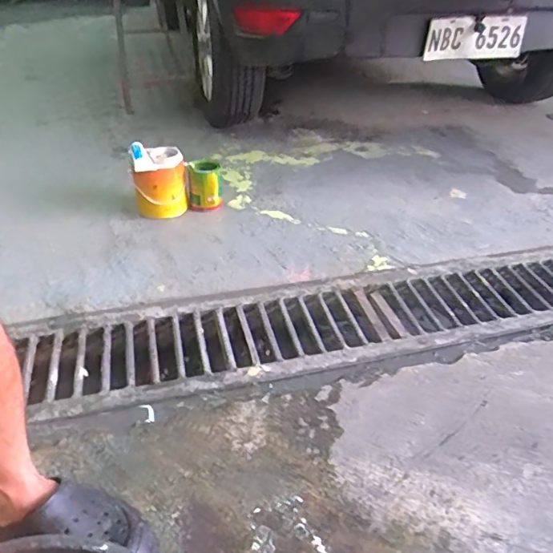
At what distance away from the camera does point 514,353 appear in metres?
1.095

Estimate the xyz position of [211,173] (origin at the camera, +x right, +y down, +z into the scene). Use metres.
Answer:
(-0.197, -0.311, 1.489)

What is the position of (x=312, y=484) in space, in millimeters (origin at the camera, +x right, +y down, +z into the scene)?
(58, 330, 783)

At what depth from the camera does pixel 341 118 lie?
2.216 meters

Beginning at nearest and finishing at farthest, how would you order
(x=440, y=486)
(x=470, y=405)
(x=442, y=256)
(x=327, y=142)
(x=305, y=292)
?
1. (x=440, y=486)
2. (x=470, y=405)
3. (x=305, y=292)
4. (x=442, y=256)
5. (x=327, y=142)

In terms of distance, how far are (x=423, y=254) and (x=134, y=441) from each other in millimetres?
896

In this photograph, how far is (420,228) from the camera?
4.780 ft

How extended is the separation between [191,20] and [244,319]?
5.189 ft

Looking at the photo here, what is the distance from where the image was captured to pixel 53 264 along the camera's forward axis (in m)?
1.282

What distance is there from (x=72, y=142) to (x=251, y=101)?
0.732m

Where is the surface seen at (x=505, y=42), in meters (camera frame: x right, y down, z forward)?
(0.815, -0.835, 1.757)

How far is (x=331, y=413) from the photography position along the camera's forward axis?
0.921 meters

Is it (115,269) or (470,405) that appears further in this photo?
(115,269)

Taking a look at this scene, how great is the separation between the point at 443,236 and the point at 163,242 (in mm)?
798

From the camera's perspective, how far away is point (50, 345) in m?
1.075

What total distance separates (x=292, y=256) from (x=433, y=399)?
541mm

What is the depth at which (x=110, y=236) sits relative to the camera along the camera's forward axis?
1412 millimetres

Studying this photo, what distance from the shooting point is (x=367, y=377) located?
102.5 cm

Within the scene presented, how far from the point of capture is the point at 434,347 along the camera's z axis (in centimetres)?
109.6

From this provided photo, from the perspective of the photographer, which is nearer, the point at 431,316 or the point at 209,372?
the point at 209,372

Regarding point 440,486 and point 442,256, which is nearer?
point 440,486

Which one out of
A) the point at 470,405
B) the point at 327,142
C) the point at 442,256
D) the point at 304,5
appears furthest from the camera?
the point at 327,142

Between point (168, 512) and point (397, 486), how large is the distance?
35.4cm
